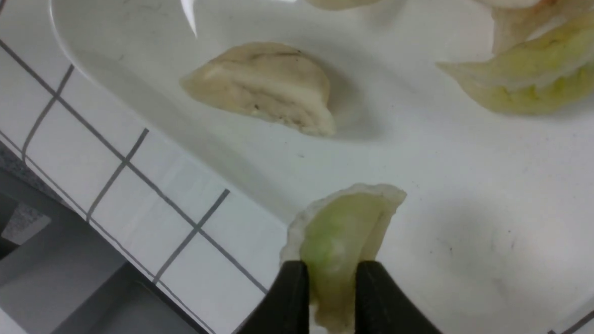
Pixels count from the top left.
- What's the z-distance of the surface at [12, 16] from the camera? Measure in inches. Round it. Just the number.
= 9
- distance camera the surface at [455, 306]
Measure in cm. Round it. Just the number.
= 18
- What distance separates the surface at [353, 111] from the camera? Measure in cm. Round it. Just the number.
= 18
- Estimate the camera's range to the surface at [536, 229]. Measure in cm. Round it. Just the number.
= 17
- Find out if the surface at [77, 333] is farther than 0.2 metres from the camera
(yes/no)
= yes
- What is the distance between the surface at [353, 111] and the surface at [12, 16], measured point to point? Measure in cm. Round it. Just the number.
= 18
